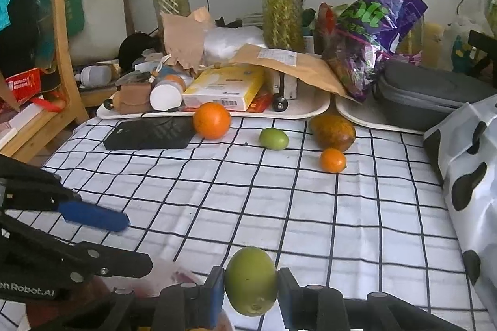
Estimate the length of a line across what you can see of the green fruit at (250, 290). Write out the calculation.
True span ≈ 3.4 cm
Opposite edges: (249, 246), (251, 316)
Apparent span = √((251 − 249)² + (316 − 246)²) = 70 px
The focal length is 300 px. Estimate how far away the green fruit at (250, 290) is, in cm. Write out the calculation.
Depth = focal length × true span / apparent span = 300 × 3.4 / 70 = 14.6 cm
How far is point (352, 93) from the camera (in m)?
0.402
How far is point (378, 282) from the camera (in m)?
0.229
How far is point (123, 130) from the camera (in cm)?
43.3
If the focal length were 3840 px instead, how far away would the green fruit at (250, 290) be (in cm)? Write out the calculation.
Depth = focal length × true span / apparent span = 3840 × 3.4 / 70 = 186.5 cm
